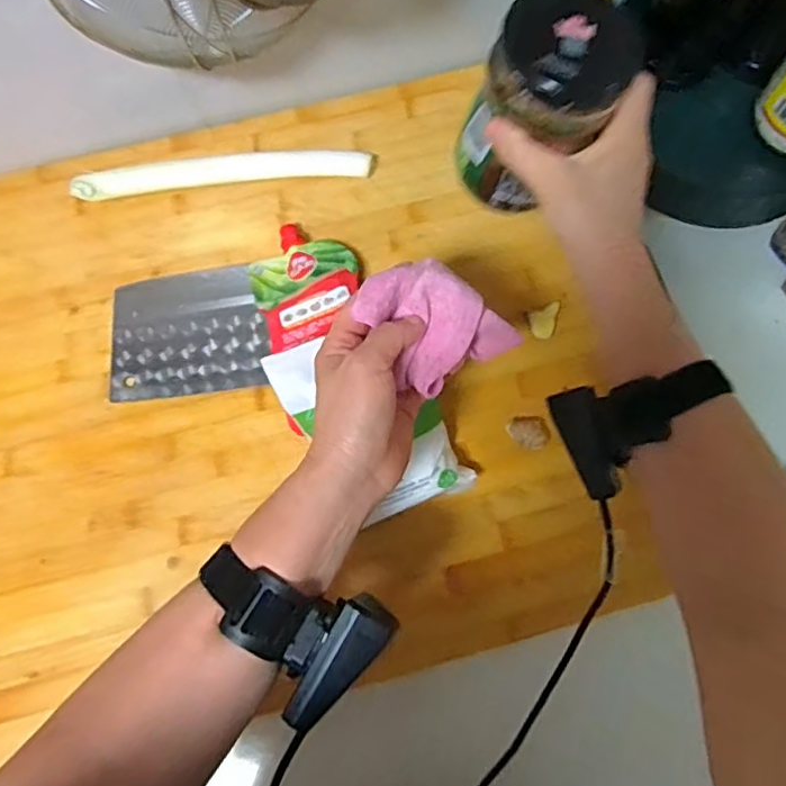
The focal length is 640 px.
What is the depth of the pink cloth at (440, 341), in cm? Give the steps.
Endpoints: (362, 284), (439, 394)
Physical size: about 8.8 cm
Apparent size = sqrt((439 - 362)^2 + (394 - 284)^2) = 134 px
Distance = focal length * physical size / apparent size = 640 * 8.8 / 134 = 42.0 cm
